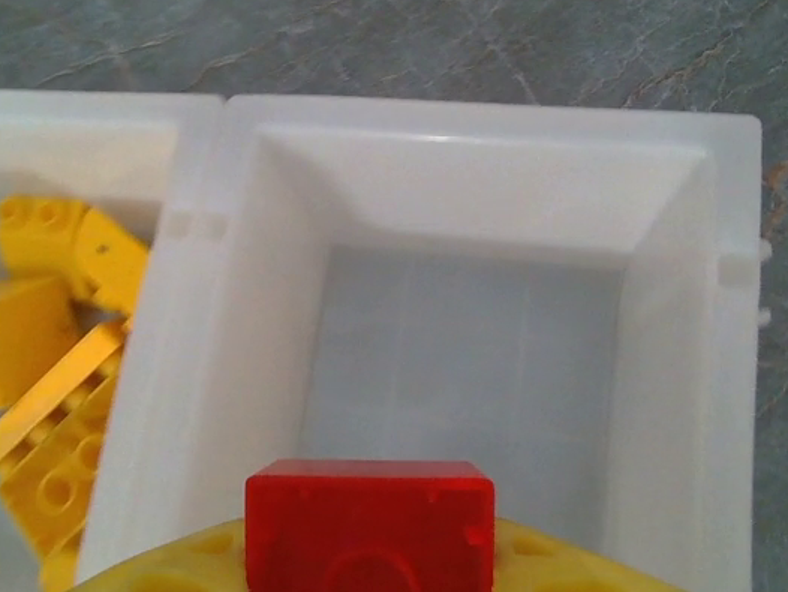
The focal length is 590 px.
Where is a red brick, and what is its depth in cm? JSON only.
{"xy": [370, 576], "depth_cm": 6.6}
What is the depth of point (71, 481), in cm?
18.6
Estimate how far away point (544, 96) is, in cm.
21.6
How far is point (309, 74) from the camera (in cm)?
23.6
